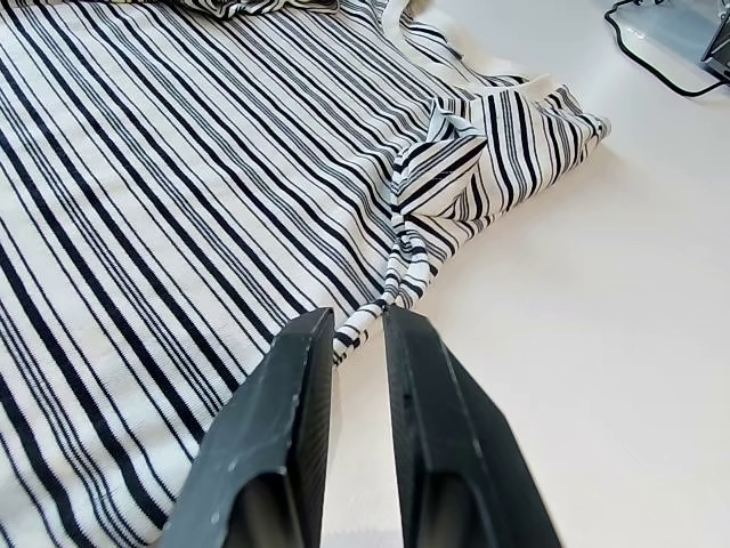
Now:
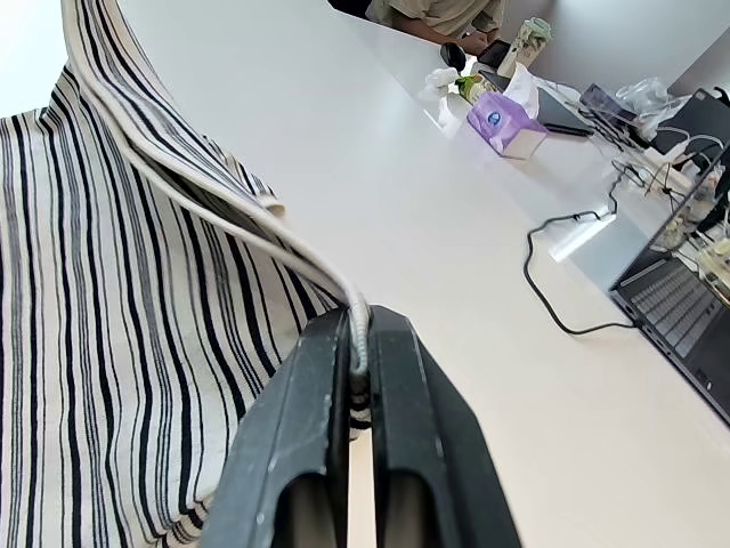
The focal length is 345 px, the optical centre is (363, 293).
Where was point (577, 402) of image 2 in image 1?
[720, 152]
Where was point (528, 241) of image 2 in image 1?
[609, 21]
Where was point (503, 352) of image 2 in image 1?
[637, 115]
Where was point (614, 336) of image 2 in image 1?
[722, 97]
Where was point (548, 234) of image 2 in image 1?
[623, 16]
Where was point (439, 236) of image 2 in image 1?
[524, 23]
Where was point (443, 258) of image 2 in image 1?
[538, 42]
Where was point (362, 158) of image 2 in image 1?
out of view
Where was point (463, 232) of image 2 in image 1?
[544, 18]
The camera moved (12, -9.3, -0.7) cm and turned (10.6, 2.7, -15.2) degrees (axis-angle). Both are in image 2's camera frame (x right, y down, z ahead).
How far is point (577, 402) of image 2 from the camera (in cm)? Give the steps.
Same point in image 1: (720, 152)
Lens distortion: too large to triangulate
Estimated depth ≈ 35.7 cm
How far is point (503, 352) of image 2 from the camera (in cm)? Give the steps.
Same point in image 1: (637, 115)
Lens distortion: small
Corrected for the turn = (637, 115) rotated by (-10.6, -2.7, 15.2) degrees = (623, 261)
Parallax in x = 623 - 503 = 120 px
Pixels from centre = 623 - 363 = 260 px
Depth = (focal length * move right - pixels from centre * move ahead) / parallax = (345 * 12 - 260 * (-0.7)) / 120 = (4140 - (-182)) / 120 = 4322 / 120 = 36.0 cm
